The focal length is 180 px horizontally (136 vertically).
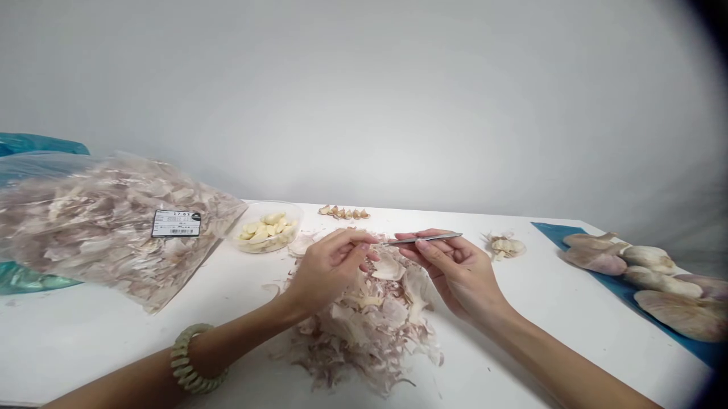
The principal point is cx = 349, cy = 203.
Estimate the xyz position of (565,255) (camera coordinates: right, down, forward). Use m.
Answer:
(0.404, 0.129, 0.335)

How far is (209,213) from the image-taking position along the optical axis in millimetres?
283

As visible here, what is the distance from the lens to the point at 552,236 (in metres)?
0.401

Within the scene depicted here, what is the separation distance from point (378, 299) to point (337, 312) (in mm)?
59

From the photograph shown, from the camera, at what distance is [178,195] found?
257 millimetres

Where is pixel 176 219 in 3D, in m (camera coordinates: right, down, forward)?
(-0.231, 0.027, 0.238)

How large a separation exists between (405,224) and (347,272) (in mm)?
270

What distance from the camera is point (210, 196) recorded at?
29.7cm

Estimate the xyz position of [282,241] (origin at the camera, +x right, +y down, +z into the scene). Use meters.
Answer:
(-0.112, 0.083, 0.297)

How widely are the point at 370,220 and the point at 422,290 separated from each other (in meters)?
0.204

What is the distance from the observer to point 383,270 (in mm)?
258

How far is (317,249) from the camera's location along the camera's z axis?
0.595 feet

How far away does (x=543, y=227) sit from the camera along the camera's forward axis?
432 mm

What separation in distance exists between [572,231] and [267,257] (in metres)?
0.672

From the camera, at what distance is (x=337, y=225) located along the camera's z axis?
0.389 metres

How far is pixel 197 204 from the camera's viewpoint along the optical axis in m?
0.269
